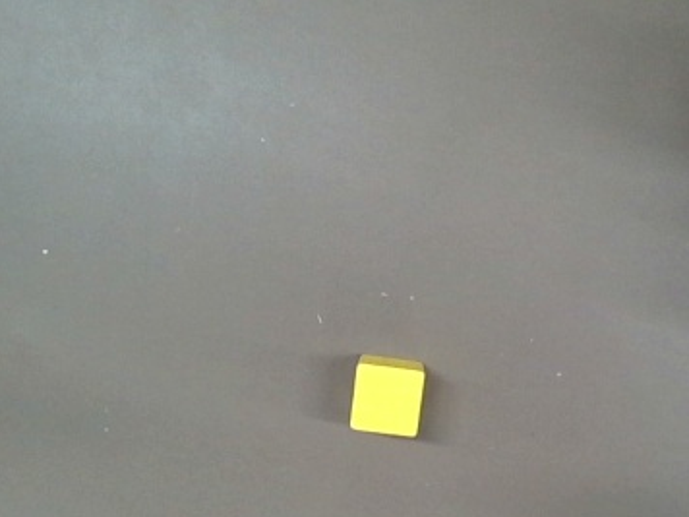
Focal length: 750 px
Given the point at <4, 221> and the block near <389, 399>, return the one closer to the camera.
The nearer one is the block near <389, 399>.
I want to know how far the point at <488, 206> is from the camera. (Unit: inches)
The camera is 22.7 in from the point at <488, 206>.
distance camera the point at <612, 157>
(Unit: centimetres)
About 56.6 cm from the camera.
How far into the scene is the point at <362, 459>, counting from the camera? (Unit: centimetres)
Roughly 59.0 cm from the viewpoint.
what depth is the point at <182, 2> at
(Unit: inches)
It's 23.7 in away.
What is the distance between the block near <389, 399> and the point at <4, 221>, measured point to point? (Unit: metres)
Best guess: 0.332 m.
